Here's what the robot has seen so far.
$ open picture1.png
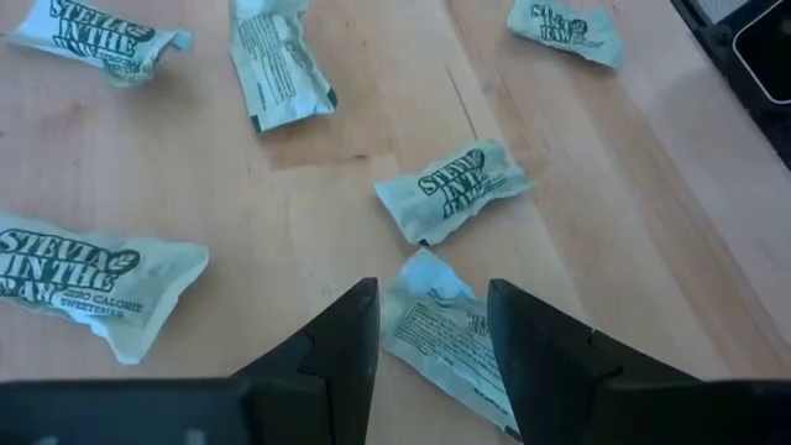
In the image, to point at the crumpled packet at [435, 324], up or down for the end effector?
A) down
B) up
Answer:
A
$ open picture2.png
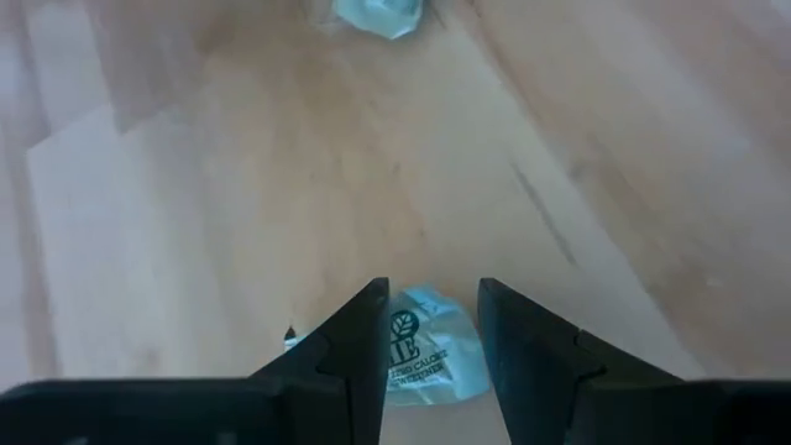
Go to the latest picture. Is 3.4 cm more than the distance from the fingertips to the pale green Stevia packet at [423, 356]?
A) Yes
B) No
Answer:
A
